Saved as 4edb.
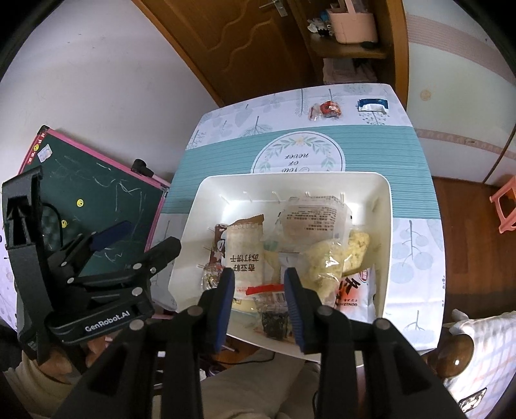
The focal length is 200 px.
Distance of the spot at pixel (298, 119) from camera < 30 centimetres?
Nope
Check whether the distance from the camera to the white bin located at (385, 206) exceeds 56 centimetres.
Nope
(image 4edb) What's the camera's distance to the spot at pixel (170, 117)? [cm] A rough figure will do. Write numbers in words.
One hundred eight centimetres
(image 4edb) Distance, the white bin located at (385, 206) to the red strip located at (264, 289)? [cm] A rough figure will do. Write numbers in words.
Twenty centimetres
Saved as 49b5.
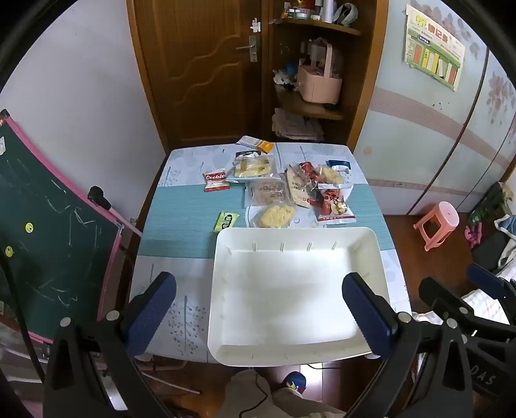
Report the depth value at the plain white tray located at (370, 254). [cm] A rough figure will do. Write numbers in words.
Thirty-six centimetres
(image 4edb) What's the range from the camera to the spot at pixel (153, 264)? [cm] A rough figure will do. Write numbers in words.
Thirteen centimetres
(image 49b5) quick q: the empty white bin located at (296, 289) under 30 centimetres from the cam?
Nope
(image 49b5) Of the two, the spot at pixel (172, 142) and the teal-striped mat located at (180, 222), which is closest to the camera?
The teal-striped mat located at (180, 222)
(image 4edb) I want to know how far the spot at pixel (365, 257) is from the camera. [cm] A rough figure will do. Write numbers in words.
Twenty-seven centimetres
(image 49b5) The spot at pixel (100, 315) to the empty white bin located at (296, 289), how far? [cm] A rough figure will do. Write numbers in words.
Sixty-three centimetres
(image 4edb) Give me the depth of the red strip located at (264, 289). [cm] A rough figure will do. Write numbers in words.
Twenty-seven centimetres
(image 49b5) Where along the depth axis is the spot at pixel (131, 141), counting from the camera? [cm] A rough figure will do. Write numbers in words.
One hundred five centimetres
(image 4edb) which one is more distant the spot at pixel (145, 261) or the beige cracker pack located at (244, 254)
The beige cracker pack located at (244, 254)
